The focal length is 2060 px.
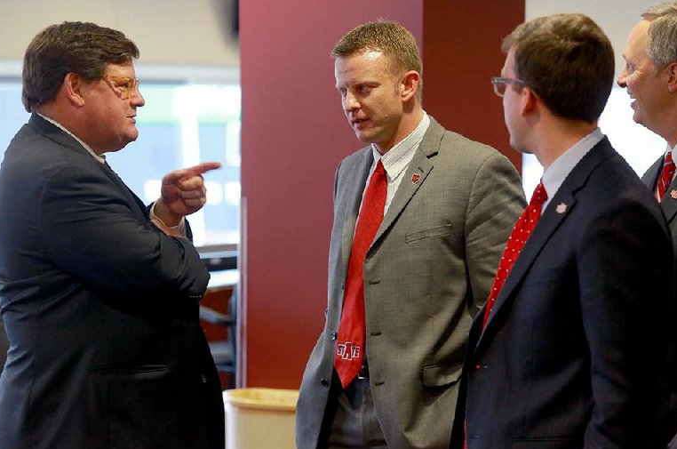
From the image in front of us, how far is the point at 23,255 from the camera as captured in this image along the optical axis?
15.3ft

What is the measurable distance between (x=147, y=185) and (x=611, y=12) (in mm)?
3759

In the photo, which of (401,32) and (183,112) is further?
(183,112)

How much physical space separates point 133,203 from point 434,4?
1943 millimetres

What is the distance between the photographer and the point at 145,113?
52.1ft

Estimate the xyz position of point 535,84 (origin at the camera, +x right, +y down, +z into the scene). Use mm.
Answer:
(328, -234, 3442)

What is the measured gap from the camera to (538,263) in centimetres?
334

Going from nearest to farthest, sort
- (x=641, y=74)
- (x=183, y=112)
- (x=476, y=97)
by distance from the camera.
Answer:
(x=641, y=74), (x=476, y=97), (x=183, y=112)

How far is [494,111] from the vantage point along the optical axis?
6.88 metres

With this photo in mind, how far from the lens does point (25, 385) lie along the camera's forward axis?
15.4ft

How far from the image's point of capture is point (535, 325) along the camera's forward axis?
3.32 meters

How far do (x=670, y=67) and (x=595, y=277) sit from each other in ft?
3.86

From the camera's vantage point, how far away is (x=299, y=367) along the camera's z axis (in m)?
7.38

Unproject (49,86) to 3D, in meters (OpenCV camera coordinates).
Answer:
(-0.68, -0.33, 4.88)

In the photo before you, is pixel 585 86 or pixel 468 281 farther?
pixel 468 281

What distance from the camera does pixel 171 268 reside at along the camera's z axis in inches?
186

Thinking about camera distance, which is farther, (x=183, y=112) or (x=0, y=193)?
(x=183, y=112)

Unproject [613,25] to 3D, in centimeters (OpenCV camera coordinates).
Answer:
(198, -143, 1487)

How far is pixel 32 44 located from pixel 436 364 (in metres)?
1.25

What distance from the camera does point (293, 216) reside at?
286 inches

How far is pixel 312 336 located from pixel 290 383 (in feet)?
0.65

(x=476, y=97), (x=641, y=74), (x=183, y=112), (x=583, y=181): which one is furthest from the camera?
(x=183, y=112)

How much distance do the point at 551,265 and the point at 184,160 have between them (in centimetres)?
1289
